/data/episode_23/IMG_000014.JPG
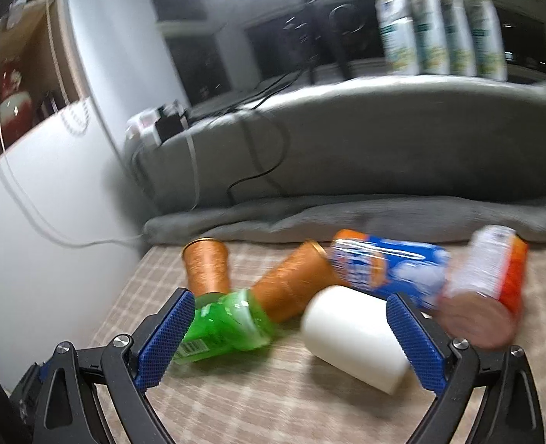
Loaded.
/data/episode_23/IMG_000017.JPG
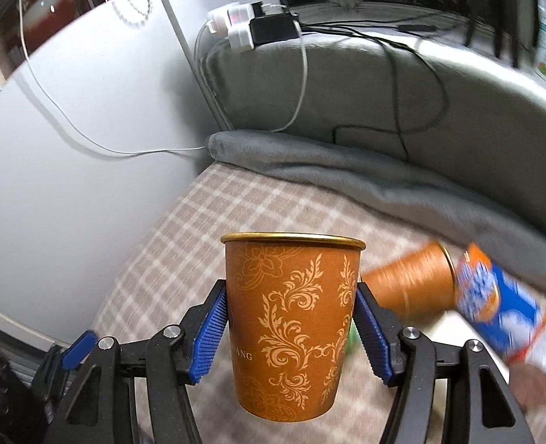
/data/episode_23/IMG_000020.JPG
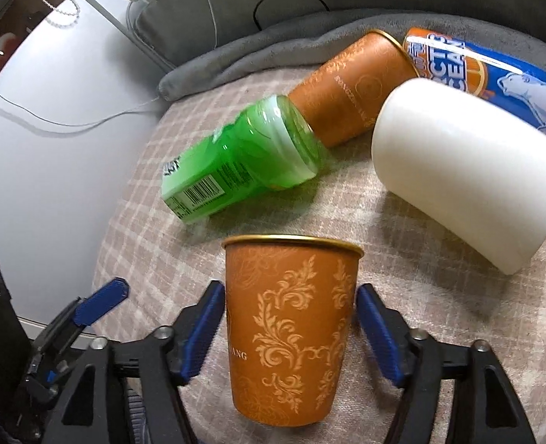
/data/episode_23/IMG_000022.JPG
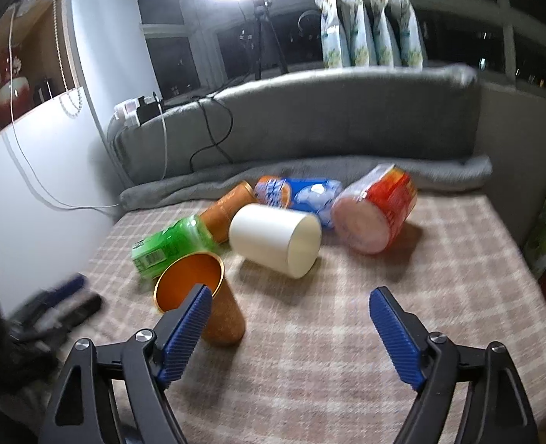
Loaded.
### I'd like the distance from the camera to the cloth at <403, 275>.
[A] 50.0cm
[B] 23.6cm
[B] 23.6cm

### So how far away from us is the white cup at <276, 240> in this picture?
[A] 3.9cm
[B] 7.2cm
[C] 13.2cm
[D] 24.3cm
[D] 24.3cm

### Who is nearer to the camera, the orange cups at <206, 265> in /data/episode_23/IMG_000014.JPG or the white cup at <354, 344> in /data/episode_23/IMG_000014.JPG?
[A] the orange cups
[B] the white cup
[B] the white cup

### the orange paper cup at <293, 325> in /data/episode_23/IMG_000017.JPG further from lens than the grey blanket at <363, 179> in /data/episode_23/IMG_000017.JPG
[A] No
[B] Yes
[A] No

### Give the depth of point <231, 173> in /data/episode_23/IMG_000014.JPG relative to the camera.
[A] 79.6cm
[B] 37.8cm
[B] 37.8cm

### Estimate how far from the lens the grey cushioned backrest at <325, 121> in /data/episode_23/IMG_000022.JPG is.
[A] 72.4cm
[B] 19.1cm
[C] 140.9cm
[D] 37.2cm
[D] 37.2cm

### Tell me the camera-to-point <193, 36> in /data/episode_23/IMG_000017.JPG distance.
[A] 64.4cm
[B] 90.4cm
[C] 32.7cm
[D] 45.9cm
[C] 32.7cm

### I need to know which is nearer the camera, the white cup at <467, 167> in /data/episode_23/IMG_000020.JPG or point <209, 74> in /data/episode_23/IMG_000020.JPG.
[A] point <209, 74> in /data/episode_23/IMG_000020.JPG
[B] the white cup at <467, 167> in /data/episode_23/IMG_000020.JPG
[B] the white cup at <467, 167> in /data/episode_23/IMG_000020.JPG

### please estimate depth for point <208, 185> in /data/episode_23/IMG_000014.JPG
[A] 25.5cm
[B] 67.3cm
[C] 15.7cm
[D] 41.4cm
[D] 41.4cm

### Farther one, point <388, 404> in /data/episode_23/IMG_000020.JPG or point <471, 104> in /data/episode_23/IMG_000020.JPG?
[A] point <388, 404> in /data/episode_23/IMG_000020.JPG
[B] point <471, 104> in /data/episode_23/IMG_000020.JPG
[A] point <388, 404> in /data/episode_23/IMG_000020.JPG

